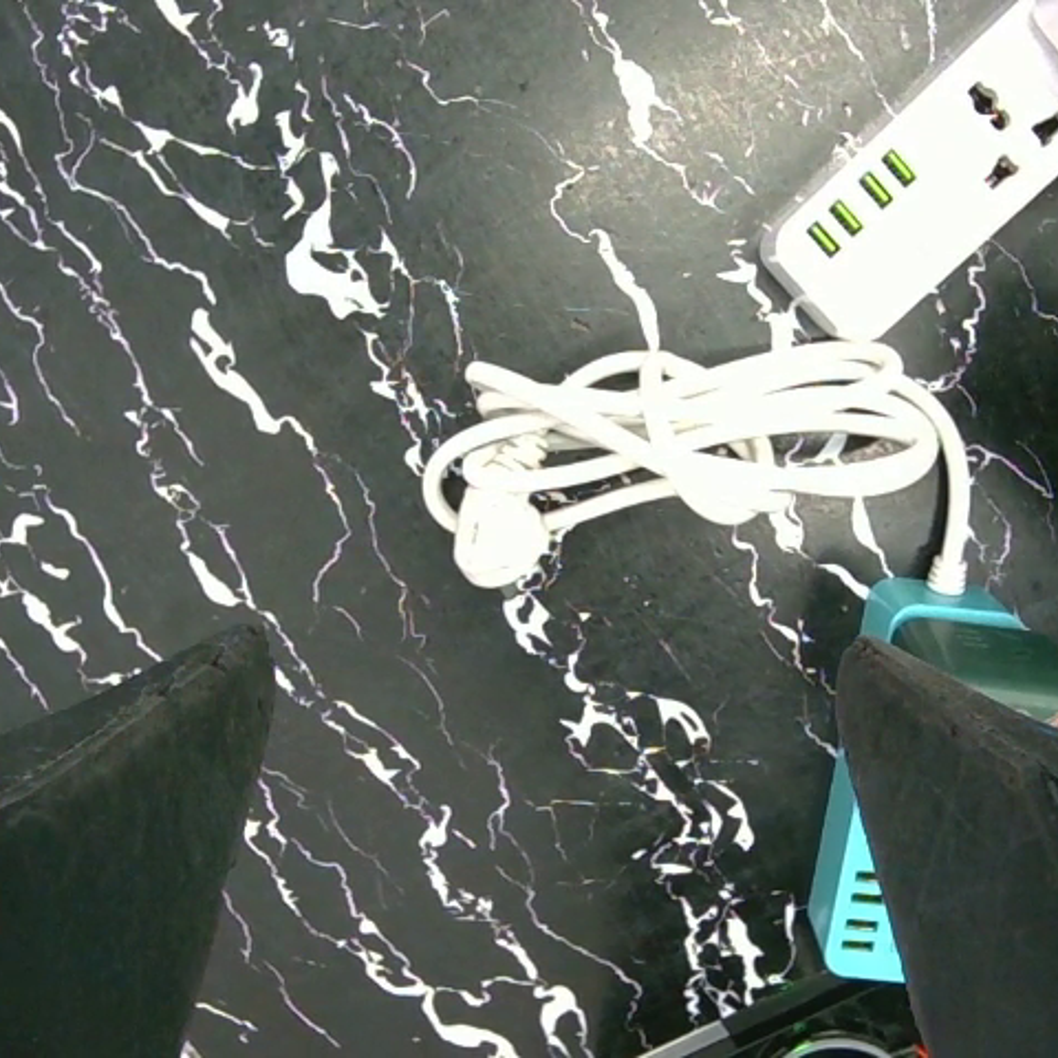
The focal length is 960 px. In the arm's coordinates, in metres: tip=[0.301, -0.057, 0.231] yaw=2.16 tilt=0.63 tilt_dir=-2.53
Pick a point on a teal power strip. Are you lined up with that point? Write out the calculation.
Teal power strip: pixel (847, 893)
Spot straight below the gripper: (570, 464)
Gap right in the image ≈ 0.107 m
Gap up in the image ≈ -0.169 m
Image right, in the arm's axes = (cos(yaw), sin(yaw)) = (cos(2.16), sin(2.16)) = (-0.556, 0.831)
Image up, in the arm's axes = (-sin(yaw), cos(yaw)) = (-0.831, -0.556)
Move = gap right × image right + gap up × image up = 0.107 × (-0.556, 0.831) + (-0.169) × (-0.831, -0.556) = (0.081, 0.183) m
New position = tip + move = (0.301, -0.057) + (0.081, 0.183) = (0.382, 0.126) m
Length of the move = √(0.081² + 0.183²) = 0.200 m
Lined up (within 0.02 m)? 0.200 ≥ 0.02, so no
